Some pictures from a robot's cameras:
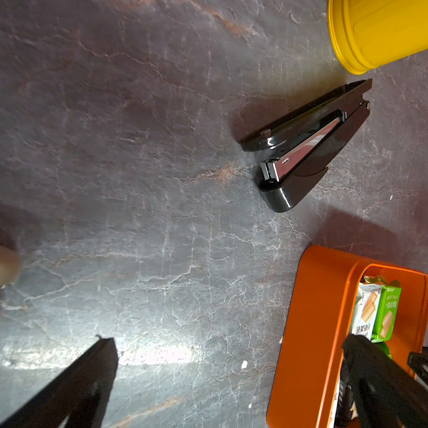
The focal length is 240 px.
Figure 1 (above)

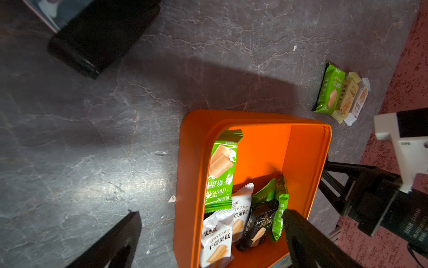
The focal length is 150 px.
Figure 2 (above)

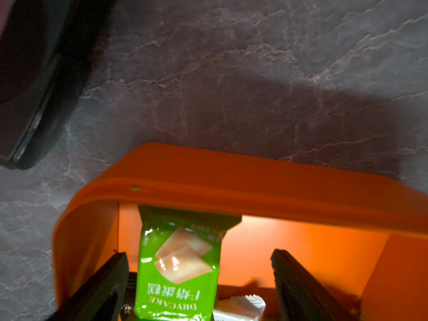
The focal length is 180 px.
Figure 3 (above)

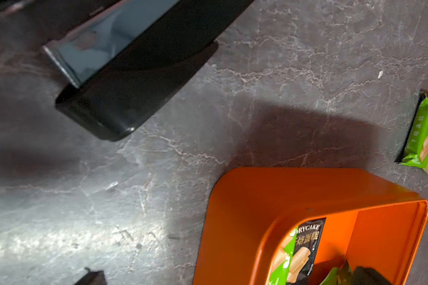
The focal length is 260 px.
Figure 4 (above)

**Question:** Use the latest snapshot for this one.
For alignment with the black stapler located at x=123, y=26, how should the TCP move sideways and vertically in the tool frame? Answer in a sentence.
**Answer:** To point right at the black stapler located at x=123, y=26, I need to shift 0.040 m to the left and 0.078 m up.

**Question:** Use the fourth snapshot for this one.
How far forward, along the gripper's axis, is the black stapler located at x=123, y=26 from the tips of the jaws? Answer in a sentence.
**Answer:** The forward distance from the fingertips along the gripper's pointing direction to the black stapler located at x=123, y=26 is 0.041 m.

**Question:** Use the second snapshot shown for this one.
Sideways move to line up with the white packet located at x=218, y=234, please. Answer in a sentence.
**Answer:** Relative to the jaws, the side-to-side position of the white packet located at x=218, y=234 is 0.006 m to the right.

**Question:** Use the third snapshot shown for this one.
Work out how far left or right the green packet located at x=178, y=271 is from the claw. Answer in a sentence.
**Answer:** To line the gripper up with the green packet located at x=178, y=271, it needs to move 0.011 m to the left.

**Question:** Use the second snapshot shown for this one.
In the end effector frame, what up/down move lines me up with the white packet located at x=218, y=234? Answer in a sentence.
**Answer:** On the wrist cam picture, the white packet located at x=218, y=234 is away from where the fingers aim, vertically, by 0.085 m down.

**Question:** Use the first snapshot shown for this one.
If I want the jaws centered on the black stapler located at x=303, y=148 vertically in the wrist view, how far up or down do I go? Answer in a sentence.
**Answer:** Aligning the fingers with the black stapler located at x=303, y=148, as seen in the wrist camera, takes a vertical move of 0.042 m up.

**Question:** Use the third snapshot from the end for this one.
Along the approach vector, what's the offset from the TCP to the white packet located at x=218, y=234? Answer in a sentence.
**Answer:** The white packet located at x=218, y=234 lies ahead of the gripper tips, along the gripper axis, by 0.042 m.

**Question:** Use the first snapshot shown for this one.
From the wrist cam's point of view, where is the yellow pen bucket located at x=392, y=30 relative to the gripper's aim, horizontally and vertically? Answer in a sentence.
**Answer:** Before approaching the yellow pen bucket located at x=392, y=30, the arm must first move 0.135 m to the right and 0.125 m up.

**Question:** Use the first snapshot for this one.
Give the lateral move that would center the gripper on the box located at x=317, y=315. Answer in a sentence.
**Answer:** The left/right displacement of the box located at x=317, y=315 relative to the tool tip is 0.079 m to the right.

